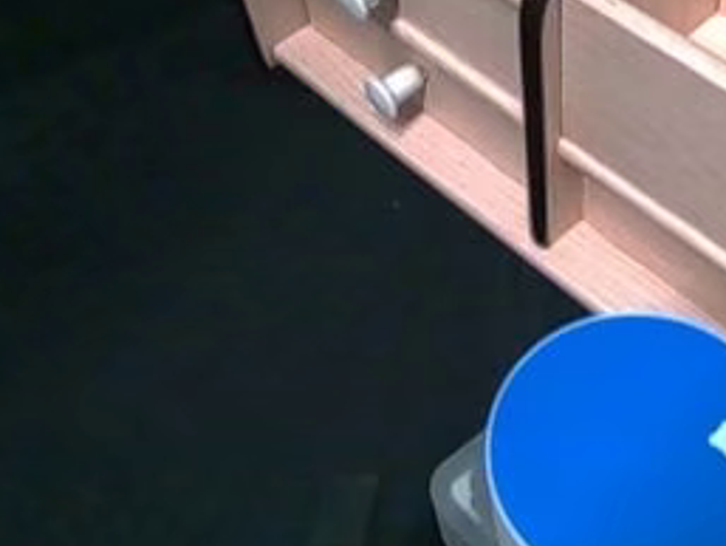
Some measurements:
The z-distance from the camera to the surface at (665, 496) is 18.5 cm.
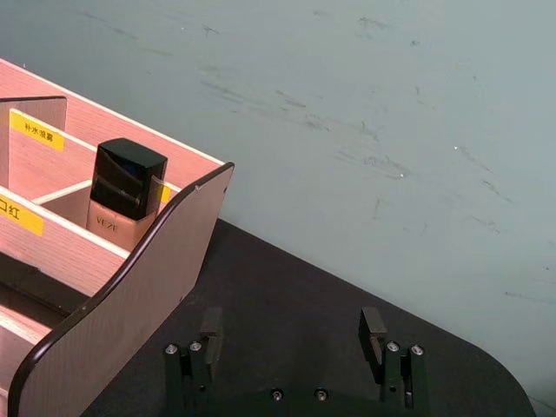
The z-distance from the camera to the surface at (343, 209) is 45.9 cm.
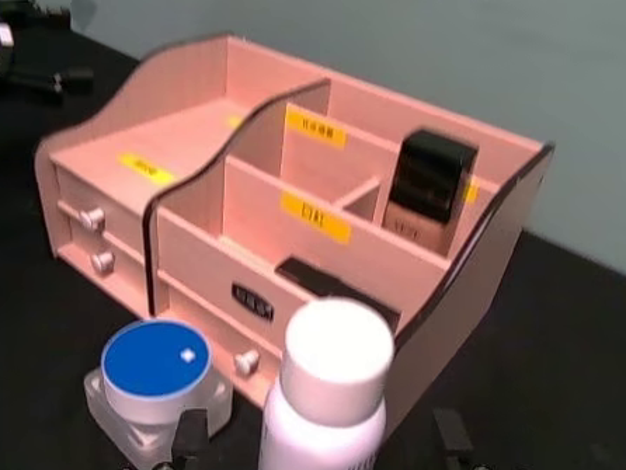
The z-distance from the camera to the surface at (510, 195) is 29.4 cm.
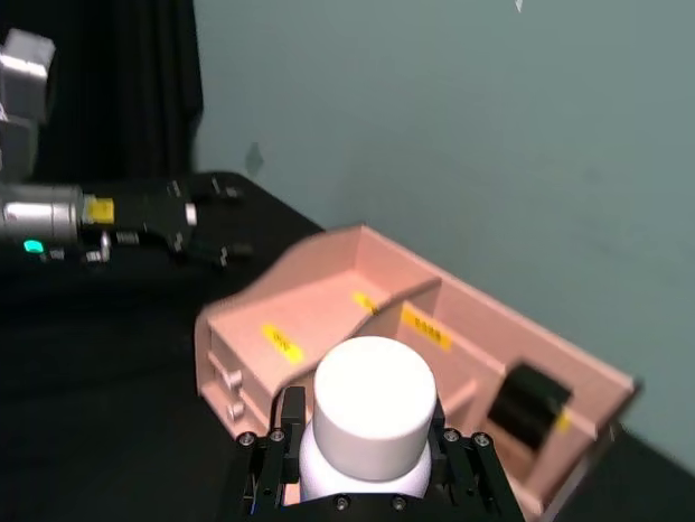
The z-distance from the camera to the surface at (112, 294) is 51.0 cm.
